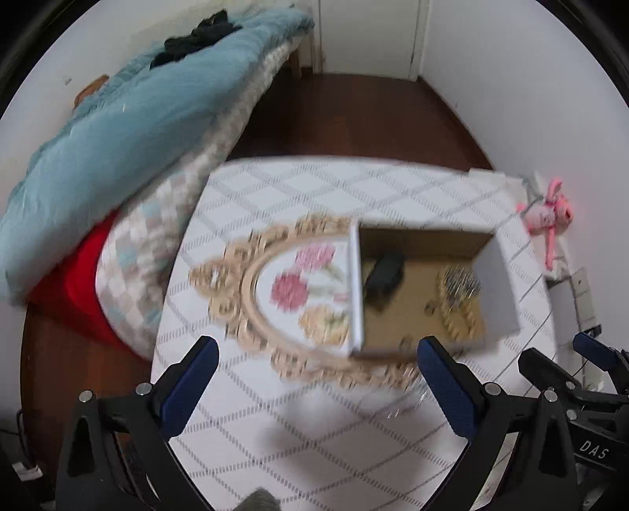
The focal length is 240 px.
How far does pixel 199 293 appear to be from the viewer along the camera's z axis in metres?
0.27

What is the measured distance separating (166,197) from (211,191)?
0.264ft

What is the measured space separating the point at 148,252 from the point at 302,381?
0.933 feet

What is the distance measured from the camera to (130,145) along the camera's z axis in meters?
0.25

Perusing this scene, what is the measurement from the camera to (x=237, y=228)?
12.35 inches

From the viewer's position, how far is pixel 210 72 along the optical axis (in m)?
0.36

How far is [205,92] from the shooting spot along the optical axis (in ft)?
1.14

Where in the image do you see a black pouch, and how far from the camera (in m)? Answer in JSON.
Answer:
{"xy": [385, 271], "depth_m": 0.220}

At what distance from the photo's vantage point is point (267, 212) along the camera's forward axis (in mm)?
325

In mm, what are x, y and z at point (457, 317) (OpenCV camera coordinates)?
(169, 60, 247)

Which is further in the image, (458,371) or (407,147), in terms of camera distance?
(407,147)

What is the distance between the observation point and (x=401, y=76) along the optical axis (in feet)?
5.02

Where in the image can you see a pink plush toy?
(547, 212)

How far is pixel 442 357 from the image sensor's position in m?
0.08

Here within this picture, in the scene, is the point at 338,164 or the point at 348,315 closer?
the point at 348,315

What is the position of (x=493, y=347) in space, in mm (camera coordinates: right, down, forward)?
(221, 100, 227)

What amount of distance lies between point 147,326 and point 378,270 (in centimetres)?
31.3

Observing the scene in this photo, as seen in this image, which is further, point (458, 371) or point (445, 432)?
point (445, 432)

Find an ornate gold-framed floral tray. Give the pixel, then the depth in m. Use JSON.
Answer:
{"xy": [275, 291], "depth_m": 0.272}

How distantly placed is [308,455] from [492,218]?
0.42m

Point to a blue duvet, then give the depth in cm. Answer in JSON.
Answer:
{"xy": [130, 129], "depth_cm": 24.8}
